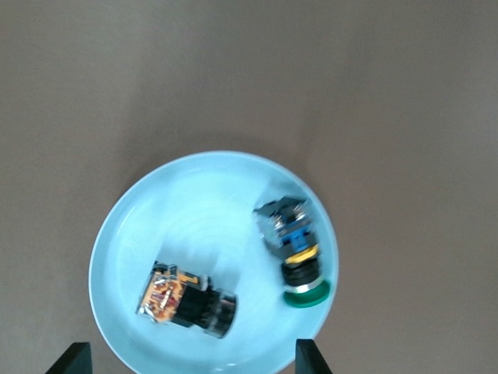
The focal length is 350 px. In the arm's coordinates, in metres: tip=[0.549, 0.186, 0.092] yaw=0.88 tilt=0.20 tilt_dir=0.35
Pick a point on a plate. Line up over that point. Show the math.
Plate: pixel (195, 206)
Spot straight below the gripper: (183, 289)
Gap right in the picture ≈ 0.014 m
Gap up in the picture ≈ 0.052 m
Picture right, in the arm's axes = (cos(yaw), sin(yaw)) = (cos(0.88), sin(0.88)) = (0.637, 0.771)
Picture up, in the arm's axes = (-sin(yaw), cos(yaw)) = (-0.771, 0.637)
Move = gap right · picture right + gap up · picture up = 0.014 · (0.637, 0.771) + 0.052 · (-0.771, 0.637) = (-0.031, 0.044) m
Goal = tip + move = (0.549, 0.186) + (-0.031, 0.044) = (0.518, 0.230) m
Distance to move = √((-0.031)² + 0.044²) = 0.054 m
Lined up to begin with (within 0.02 m)? 0.054 ≥ 0.02, so no
